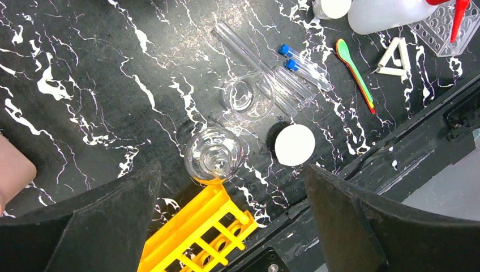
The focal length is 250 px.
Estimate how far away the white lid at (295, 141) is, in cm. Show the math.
Actual size ≈ 6.4 cm
Edge pixels: (295, 124), (295, 165)
Size in the image = 165 − 124 = 41 px
Depth = focal length × actual size ÷ size in the image = 250 × 6.4 ÷ 41 = 39.0 cm
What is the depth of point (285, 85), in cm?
37.0
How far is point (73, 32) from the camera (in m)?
0.29
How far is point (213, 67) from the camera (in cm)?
34.3
